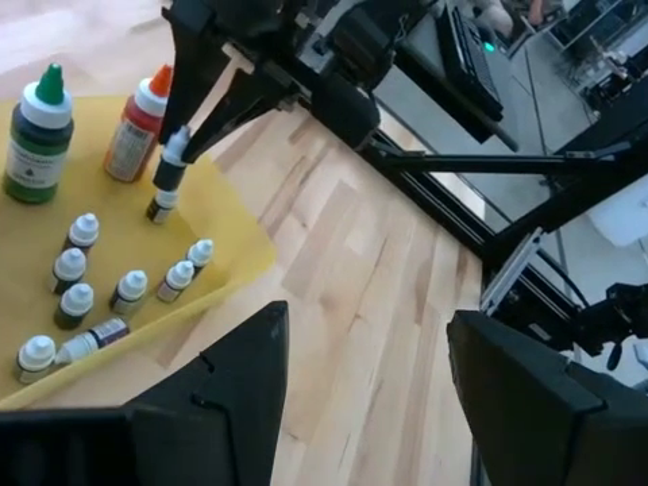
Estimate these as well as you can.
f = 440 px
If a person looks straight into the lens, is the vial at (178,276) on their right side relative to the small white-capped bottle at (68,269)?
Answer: No
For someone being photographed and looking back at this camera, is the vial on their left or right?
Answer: Right
